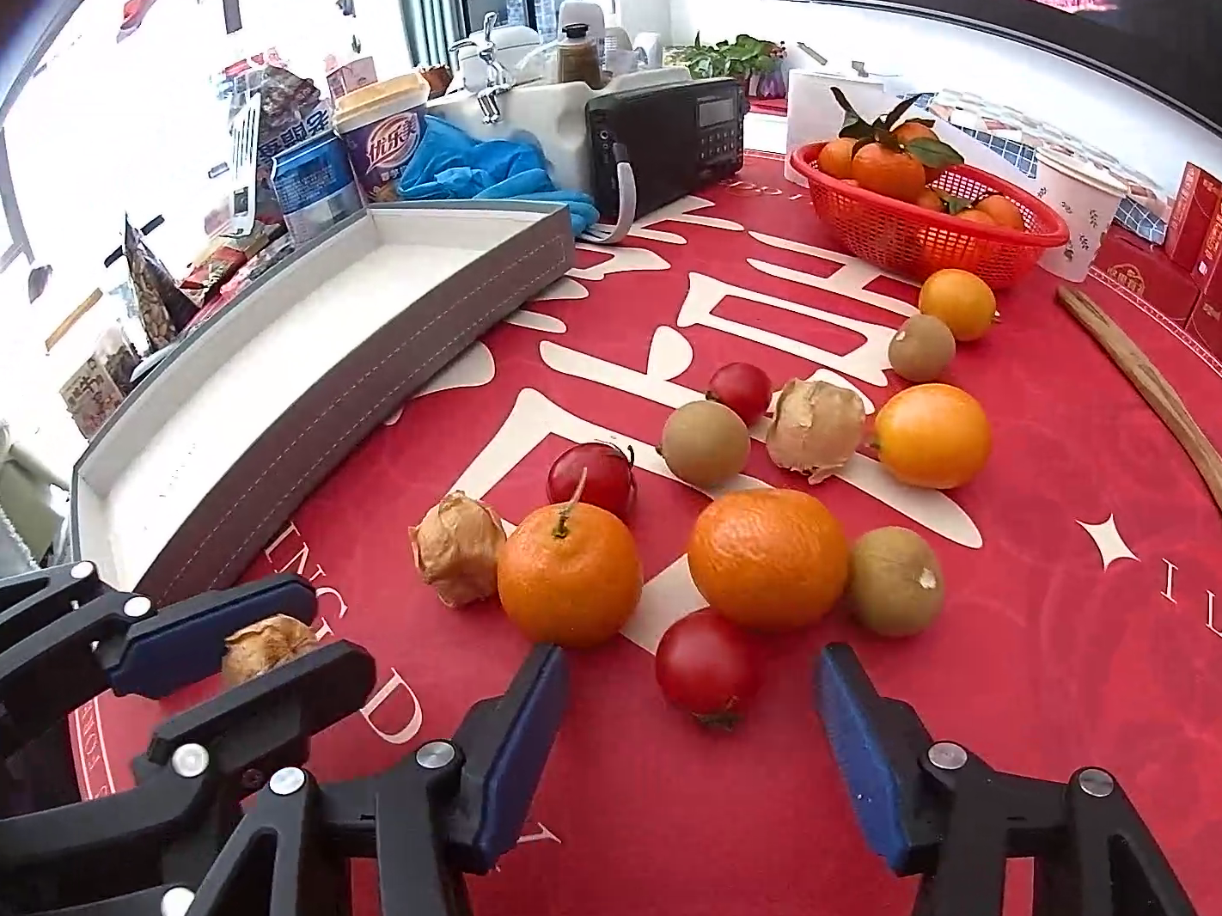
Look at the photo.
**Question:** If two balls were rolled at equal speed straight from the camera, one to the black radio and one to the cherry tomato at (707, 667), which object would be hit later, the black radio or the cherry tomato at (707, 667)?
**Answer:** The black radio.

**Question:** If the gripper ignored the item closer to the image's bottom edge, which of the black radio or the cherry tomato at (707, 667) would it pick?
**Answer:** The black radio.

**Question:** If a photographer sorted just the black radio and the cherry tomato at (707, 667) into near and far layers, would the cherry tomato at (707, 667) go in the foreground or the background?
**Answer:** The foreground.

